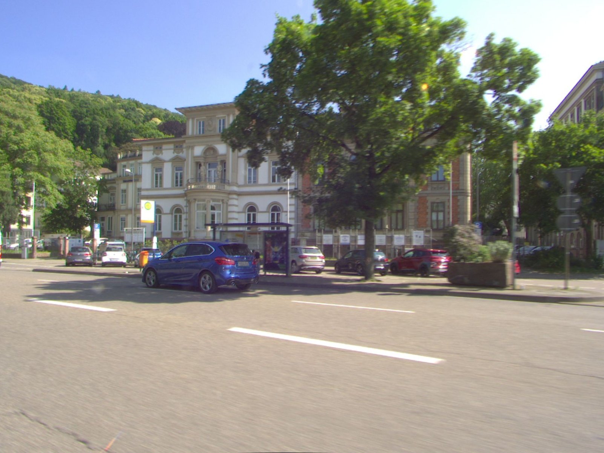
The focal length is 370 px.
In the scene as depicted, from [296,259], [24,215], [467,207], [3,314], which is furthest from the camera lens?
[24,215]

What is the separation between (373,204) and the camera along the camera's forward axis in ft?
44.2

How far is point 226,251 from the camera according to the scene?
10686mm

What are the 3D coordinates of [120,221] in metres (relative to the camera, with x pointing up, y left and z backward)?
(0.78, 29.00, -57.85)

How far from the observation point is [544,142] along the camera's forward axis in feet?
86.4

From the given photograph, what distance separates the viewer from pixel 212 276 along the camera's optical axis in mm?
10696

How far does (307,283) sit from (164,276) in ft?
16.4

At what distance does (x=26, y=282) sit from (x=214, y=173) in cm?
2540

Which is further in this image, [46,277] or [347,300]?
[46,277]

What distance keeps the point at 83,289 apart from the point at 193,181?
26895 mm

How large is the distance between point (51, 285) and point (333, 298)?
9500 mm

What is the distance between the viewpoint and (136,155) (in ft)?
188

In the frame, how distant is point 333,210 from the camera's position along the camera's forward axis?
15142 millimetres

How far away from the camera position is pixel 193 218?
34787 mm

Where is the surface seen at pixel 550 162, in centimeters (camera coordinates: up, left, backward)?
(390, -1571, -2434)

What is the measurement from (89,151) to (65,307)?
57865mm

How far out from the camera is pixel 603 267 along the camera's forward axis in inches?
977

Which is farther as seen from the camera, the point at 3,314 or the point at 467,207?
the point at 467,207

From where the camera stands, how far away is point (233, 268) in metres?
10.5

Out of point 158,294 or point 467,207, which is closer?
point 158,294

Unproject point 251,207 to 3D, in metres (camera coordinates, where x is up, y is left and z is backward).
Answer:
(2.02, 5.52, -40.50)

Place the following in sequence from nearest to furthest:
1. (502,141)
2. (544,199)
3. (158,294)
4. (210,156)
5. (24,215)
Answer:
(158,294) < (502,141) < (544,199) < (210,156) < (24,215)

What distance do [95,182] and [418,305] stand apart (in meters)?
59.4
